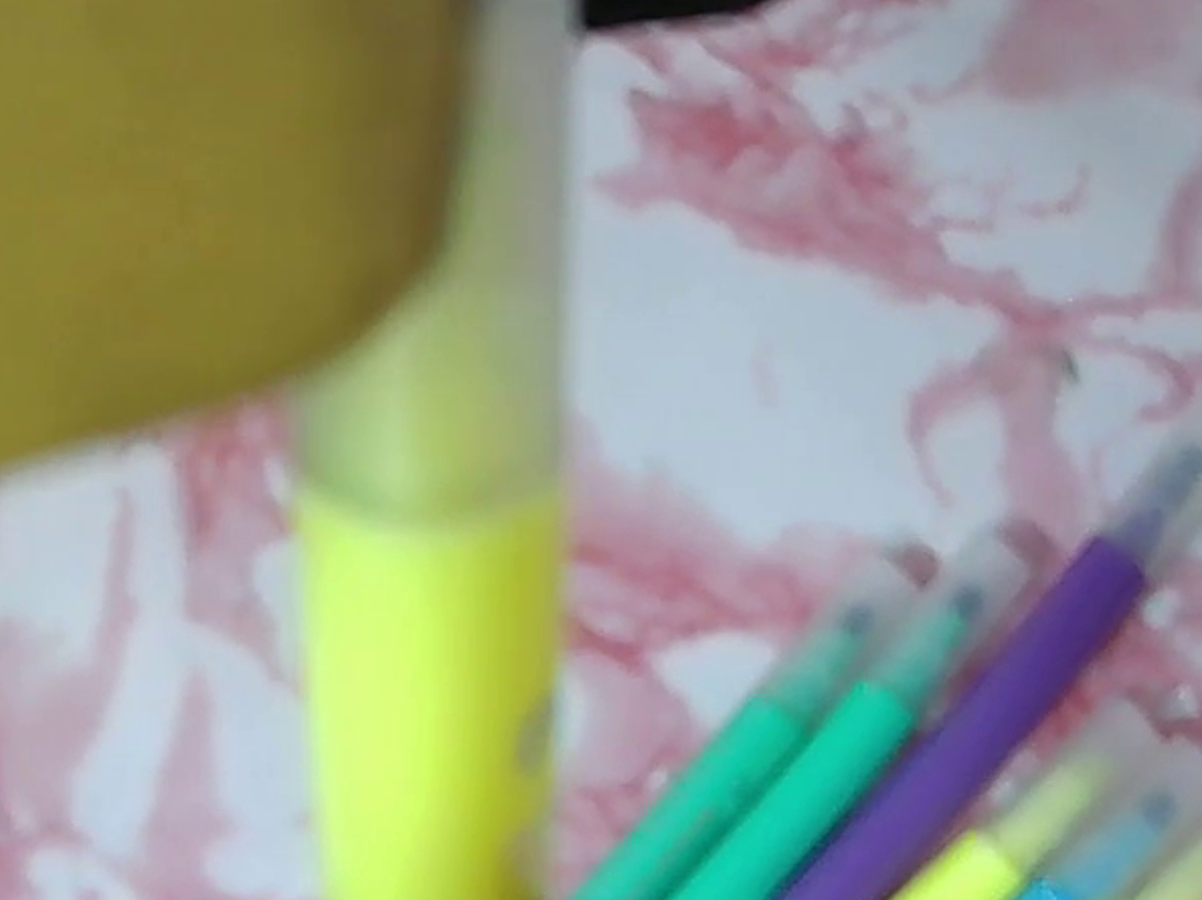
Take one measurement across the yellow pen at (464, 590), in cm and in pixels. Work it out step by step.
True size ≈ 1.4 cm
Endpoints: (301, 586), (558, 593)
Size in pixels = √((558 − 301)² + (593 − 586)²) = 257 px
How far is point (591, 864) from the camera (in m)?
0.254
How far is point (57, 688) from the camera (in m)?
0.335
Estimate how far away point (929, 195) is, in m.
0.284
